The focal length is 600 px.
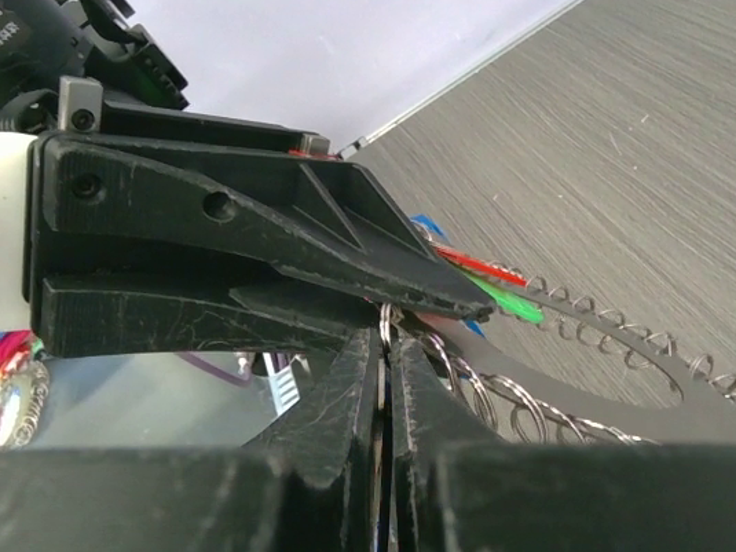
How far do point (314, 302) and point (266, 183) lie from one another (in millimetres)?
41

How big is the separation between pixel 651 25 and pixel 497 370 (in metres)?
0.652

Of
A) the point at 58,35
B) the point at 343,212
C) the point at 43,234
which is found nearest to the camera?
the point at 43,234

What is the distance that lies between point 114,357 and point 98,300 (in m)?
0.664

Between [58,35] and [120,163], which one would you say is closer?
[120,163]

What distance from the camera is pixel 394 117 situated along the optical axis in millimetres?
867

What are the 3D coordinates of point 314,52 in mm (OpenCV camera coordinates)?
(-68, -288, 771)

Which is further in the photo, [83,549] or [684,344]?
[684,344]

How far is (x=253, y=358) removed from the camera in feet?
2.104

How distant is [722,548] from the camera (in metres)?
0.030

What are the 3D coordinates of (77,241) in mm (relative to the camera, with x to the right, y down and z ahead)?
(-79, -9, 165)

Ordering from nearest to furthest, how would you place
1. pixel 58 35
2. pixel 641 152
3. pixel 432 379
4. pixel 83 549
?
1. pixel 83 549
2. pixel 432 379
3. pixel 58 35
4. pixel 641 152

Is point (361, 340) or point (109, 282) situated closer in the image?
point (361, 340)

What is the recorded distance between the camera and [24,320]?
0.585 feet

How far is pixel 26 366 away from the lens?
83.3cm

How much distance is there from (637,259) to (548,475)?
506mm

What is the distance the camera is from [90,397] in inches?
29.30

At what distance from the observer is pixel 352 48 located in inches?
30.81

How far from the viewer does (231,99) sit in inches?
30.68

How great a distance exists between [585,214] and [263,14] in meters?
0.455

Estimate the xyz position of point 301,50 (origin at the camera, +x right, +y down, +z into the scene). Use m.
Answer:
(-0.083, -0.289, 0.766)

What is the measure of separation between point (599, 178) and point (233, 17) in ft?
1.528

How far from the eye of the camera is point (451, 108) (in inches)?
29.20
